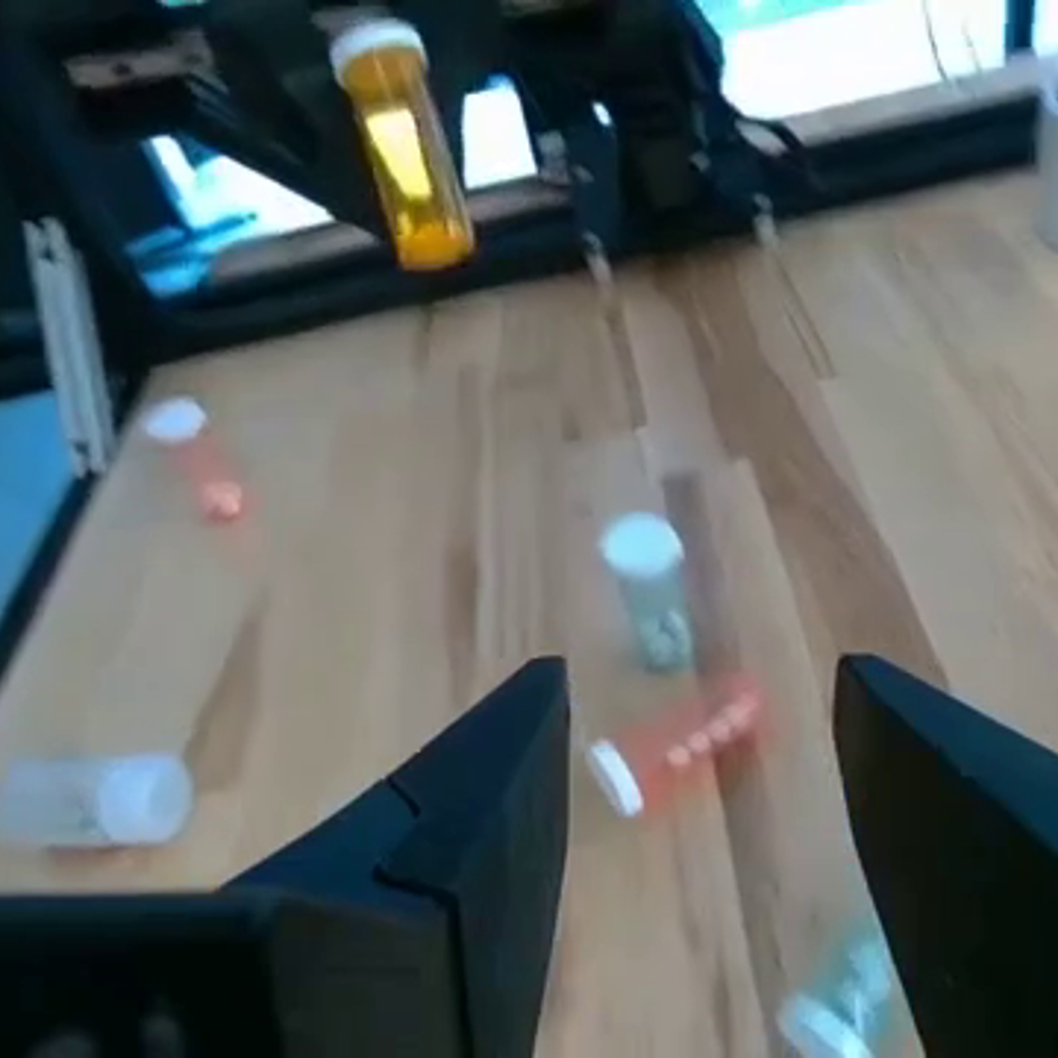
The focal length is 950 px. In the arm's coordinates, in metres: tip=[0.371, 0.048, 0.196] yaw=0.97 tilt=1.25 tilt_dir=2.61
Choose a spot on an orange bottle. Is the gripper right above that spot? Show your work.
Orange bottle: pixel (404, 145)
Spot straight below the gripper: below the picture
Gap right in the picture ≈ -0.075 m
Gap up in the picture ≈ 0.208 m
Picture right, in the arm's axes = (cos(yaw), sin(yaw)) = (cos(0.97), sin(0.97)) = (0.565, 0.825)
Picture up, in the arm's axes = (-sin(yaw), cos(yaw)) = (-0.825, 0.565)
Move = gap right × picture right + gap up × picture up = -0.075 × (0.565, 0.825) + 0.208 × (-0.825, 0.565) = (-0.214, 0.056) m
New position = tip + move = (0.371, 0.048) + (-0.214, 0.056) = (0.157, 0.104) m
Distance to move = √((-0.214)² + 0.056²) = 0.221 m
Lined up (within 0.02 m)? 0.221 ≥ 0.02, so no
